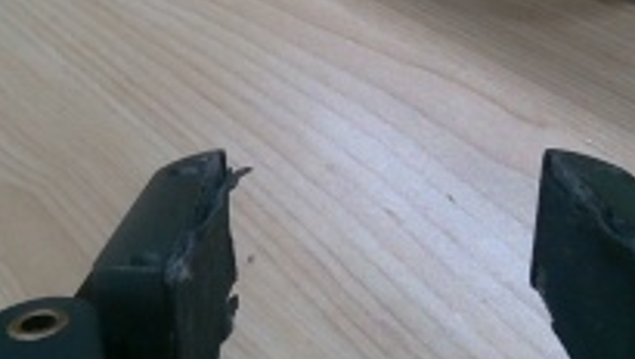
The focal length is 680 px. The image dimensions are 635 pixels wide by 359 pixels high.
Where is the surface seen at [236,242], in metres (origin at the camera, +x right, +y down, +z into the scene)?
(-0.024, 0.019, 0.205)

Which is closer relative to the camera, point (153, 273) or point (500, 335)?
point (153, 273)

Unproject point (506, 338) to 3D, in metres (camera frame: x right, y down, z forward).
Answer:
(0.047, 0.040, 0.169)

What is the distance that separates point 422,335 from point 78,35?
0.183m

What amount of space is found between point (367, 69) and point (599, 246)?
5.74 inches

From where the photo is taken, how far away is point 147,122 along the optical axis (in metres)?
0.238

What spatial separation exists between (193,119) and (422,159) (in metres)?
0.082

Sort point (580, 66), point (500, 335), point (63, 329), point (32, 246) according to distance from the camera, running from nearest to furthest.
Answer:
point (63, 329) < point (500, 335) < point (580, 66) < point (32, 246)

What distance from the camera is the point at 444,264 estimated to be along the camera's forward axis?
0.599ft

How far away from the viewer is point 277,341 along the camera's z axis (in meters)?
0.187

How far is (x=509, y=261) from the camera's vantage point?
0.582 ft

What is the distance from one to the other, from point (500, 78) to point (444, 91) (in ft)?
0.056

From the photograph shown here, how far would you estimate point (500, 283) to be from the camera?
0.176 metres

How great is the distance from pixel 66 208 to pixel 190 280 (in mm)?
169

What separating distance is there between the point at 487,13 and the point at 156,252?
6.71 inches

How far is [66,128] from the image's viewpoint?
0.815 feet

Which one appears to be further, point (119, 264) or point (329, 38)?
point (329, 38)

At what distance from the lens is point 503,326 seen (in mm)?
170

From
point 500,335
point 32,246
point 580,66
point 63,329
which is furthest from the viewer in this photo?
point 32,246

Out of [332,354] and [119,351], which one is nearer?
[119,351]

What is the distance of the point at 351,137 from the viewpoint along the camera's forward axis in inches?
8.26

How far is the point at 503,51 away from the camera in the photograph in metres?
0.208

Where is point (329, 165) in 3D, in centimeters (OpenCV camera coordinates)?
(0.4, -0.4, 20.8)
